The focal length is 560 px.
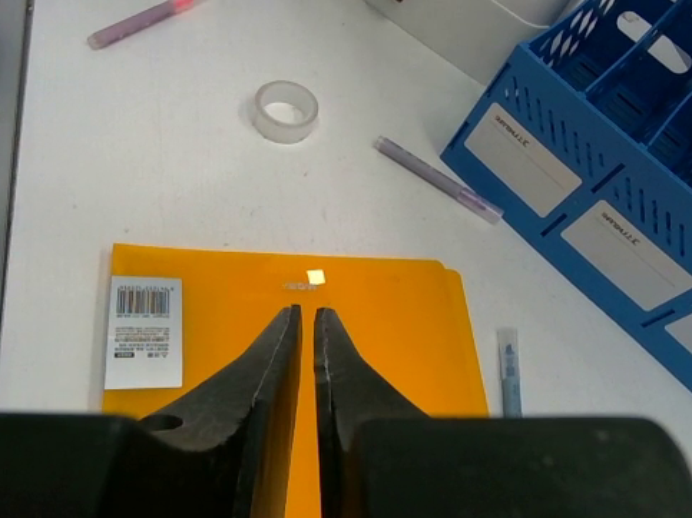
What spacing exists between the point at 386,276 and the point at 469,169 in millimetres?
128

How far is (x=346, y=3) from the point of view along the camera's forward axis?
549 mm

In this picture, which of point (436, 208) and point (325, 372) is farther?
point (436, 208)

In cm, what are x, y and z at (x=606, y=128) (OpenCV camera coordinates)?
(17.0, -8.6, 36.9)

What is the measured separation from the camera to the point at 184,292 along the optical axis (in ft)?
1.164

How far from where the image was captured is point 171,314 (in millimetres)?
338

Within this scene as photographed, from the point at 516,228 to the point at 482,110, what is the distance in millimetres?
103

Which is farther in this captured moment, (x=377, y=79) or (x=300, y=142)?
(x=377, y=79)

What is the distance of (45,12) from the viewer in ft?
1.431

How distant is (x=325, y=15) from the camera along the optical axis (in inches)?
20.97

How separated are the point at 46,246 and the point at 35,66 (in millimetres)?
156

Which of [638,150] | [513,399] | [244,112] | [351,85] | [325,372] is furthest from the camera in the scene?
[351,85]

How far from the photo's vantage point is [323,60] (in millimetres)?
501

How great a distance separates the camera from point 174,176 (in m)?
0.399

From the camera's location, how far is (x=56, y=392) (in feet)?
1.013

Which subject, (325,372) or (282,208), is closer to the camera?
(325,372)

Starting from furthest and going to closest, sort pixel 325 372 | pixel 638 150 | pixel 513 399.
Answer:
1. pixel 513 399
2. pixel 638 150
3. pixel 325 372

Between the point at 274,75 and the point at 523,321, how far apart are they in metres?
0.287

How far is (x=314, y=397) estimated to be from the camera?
8.8 cm

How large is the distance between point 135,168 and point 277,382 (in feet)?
1.112

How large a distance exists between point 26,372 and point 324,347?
265 millimetres

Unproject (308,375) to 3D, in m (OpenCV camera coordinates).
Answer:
(-0.007, 0.020, 0.098)

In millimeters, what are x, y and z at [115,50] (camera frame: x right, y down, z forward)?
(-183, -166, 439)
